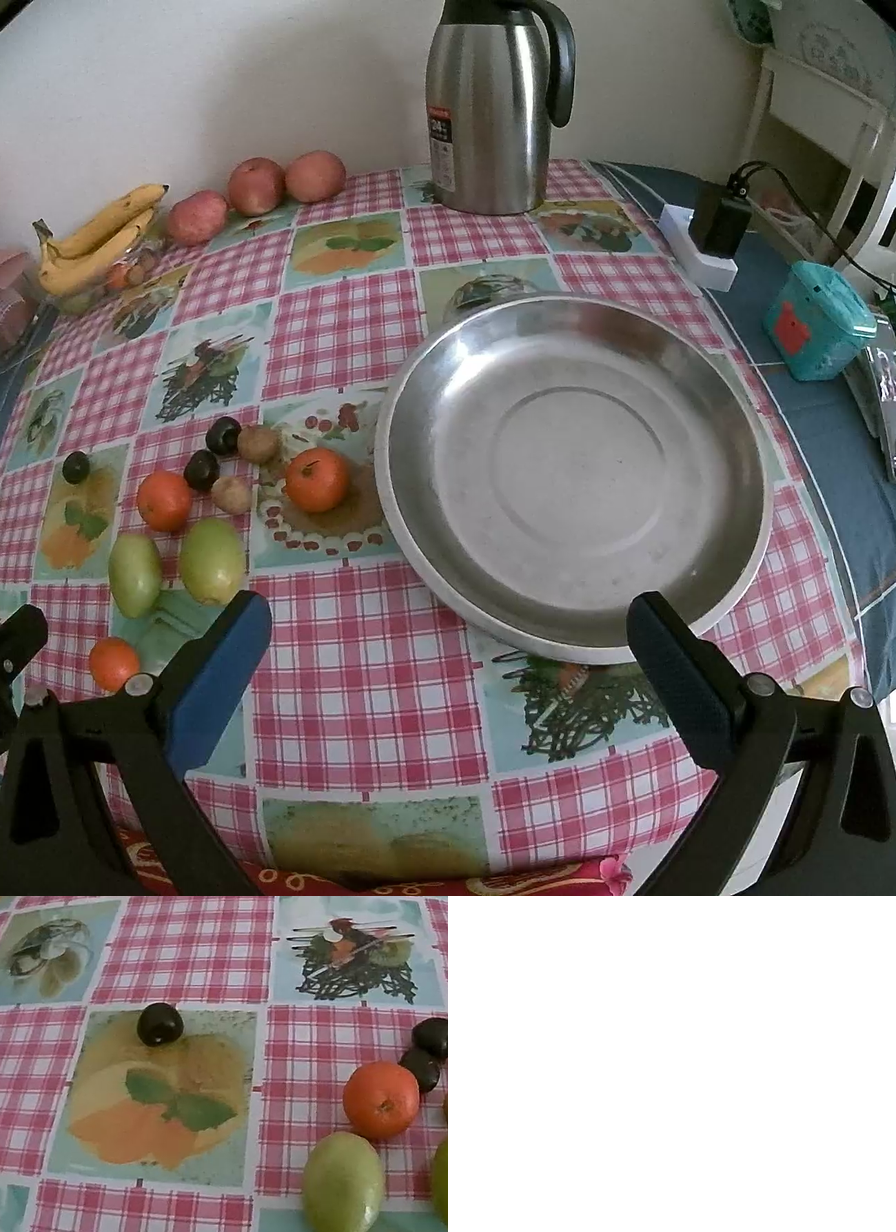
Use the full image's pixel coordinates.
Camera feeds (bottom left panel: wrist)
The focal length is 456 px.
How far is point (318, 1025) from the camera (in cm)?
27.7
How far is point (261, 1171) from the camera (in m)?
0.237
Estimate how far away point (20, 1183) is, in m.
0.243
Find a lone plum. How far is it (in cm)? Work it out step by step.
Position in the image: (161, 1023)
Edges: (137, 1024), (183, 1024)
Span in pixels = 183 − 137 = 46 px
Real span ≈ 2.8 cm
Depth = focal length × real span ÷ span in pixels = 456 × 2.8 ÷ 46 = 27.8 cm
